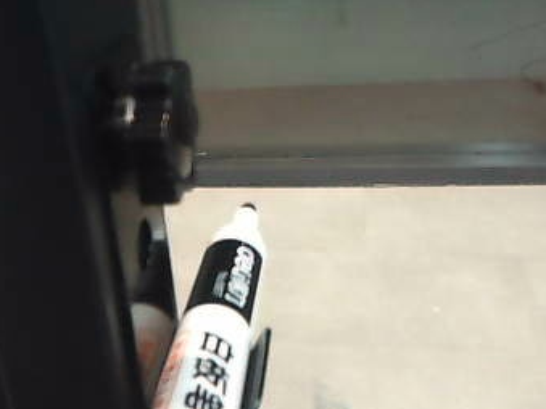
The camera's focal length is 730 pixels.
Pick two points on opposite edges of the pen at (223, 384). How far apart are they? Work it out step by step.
Actual size ≈ 1.8 cm
Edge pixels: (165, 365), (260, 397)
Size in the image = √((260 - 165)² + (397 - 365)²) = 100 px
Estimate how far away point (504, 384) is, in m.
1.201
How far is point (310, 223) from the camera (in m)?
1.696
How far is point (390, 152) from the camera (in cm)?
183.9
